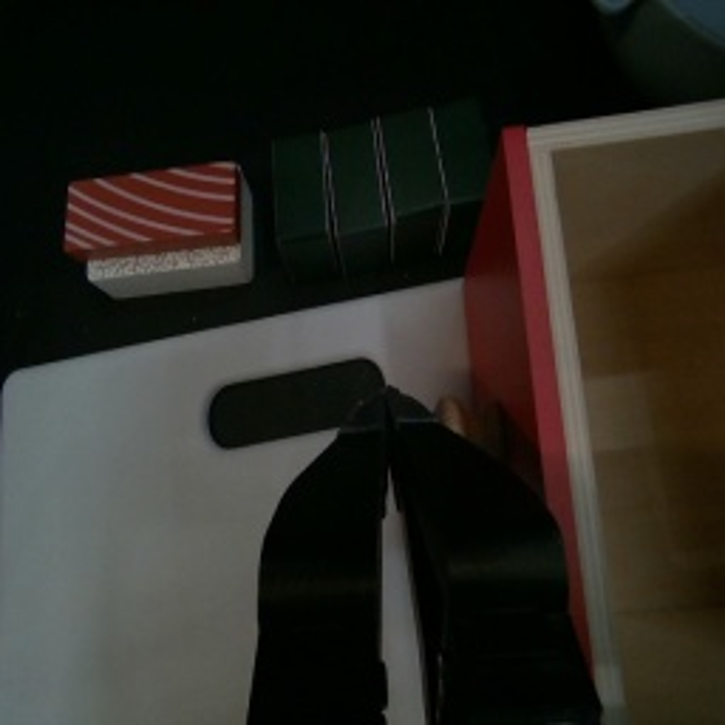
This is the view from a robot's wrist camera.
Q1. For my depth test, please say which of pixel (24,60) and pixel (145,666) is the farther object. Use a full sentence.
A1. Comparing how far pixel (24,60) and pixel (145,666) are from the camera, the farther is pixel (24,60).

Q2. Please compute the straight-line distance between the white cutting board at (143,482) and pixel (145,666). Report lengths in m. Use a full sentence.
A2. The actual distance between the white cutting board at (143,482) and pixel (145,666) is close to 0.054 m.

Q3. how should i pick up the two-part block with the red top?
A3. grip it gently by its sides and keep it level, in case the top and the pale base aren't fixed together.

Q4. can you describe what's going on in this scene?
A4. a black gripper is pointing over a pale board with a slot cut in it, next to an open wooden box with a red outer side. behind the board, a red and white block and a dark green block sit on a black surface. the whole scene is pretty dimly lit.

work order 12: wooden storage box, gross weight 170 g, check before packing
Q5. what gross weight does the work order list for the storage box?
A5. 170 g

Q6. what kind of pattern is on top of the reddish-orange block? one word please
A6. stripes

